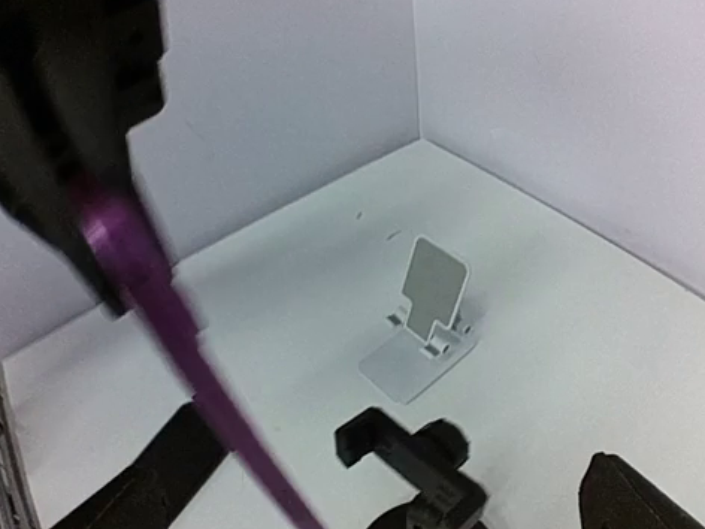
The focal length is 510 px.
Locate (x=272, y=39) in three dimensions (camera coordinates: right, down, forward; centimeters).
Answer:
(-10.3, -28.2, 60.1)

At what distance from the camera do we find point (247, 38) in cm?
57.9

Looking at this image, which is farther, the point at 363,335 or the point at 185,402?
the point at 363,335

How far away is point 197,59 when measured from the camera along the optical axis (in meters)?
0.555

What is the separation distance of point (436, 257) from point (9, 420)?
1.685 ft

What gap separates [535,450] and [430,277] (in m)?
0.183

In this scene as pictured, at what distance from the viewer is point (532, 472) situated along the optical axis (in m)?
0.399

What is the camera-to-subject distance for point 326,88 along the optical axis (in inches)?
27.17

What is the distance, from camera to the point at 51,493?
1.384ft

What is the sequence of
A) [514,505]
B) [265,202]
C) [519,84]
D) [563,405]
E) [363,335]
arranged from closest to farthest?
[514,505]
[563,405]
[363,335]
[519,84]
[265,202]

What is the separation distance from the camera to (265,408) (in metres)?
0.485

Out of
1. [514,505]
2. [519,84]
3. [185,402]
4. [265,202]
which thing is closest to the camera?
[514,505]

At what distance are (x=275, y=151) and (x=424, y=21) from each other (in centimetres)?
29.5

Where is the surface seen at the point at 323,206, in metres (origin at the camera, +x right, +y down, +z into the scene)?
(-0.041, -0.080, 0.713)

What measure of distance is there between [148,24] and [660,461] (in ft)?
1.594

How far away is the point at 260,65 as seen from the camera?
0.611 metres

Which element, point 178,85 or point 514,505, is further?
point 178,85

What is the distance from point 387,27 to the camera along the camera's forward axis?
0.696m

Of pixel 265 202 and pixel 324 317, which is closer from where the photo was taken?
pixel 324 317

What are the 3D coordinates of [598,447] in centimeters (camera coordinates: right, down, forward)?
(21.7, 16.6, 40.4)

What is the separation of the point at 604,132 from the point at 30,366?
75.6cm

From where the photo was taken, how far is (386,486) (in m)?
0.412

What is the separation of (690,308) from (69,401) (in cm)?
70.8
